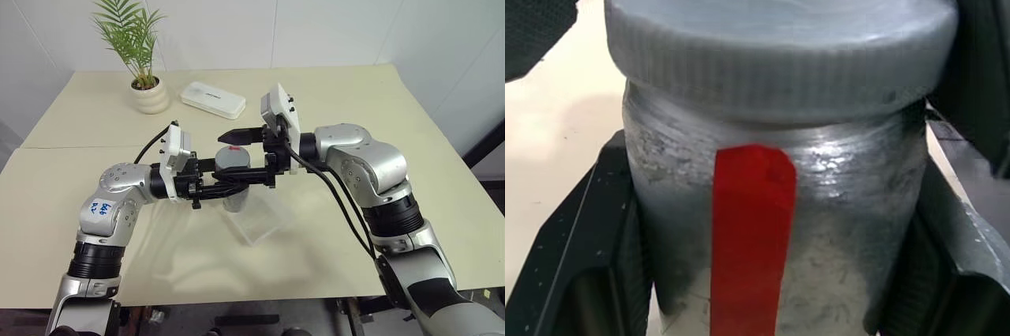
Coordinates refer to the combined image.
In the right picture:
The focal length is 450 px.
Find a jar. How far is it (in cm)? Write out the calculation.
Position in the image: (778, 263)
Edges: (630, 161), (925, 161)
Span in the image = 925 − 630 = 295 px
Actual span ≈ 4.2 cm
Distance from the camera = focal length × actual span ÷ span in the image = 450 × 4.2 ÷ 295 = 6.4 cm
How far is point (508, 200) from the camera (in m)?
0.286
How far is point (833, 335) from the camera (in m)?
0.066
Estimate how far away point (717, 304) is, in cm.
6.4
